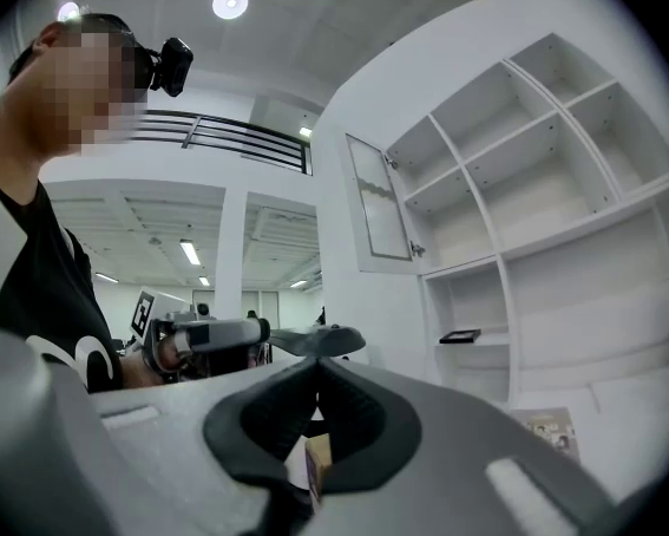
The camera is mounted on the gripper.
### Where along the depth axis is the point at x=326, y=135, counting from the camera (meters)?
1.89 m

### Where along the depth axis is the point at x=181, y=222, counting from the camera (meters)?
2.09 m

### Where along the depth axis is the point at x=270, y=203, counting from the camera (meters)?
1.81 m

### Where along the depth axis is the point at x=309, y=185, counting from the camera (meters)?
2.00 m

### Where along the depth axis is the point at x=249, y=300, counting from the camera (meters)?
4.74 m

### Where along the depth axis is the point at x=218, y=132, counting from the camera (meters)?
1.70 m

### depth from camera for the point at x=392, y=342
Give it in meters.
1.03 m

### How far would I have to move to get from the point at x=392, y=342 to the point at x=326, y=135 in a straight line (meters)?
2.29 m

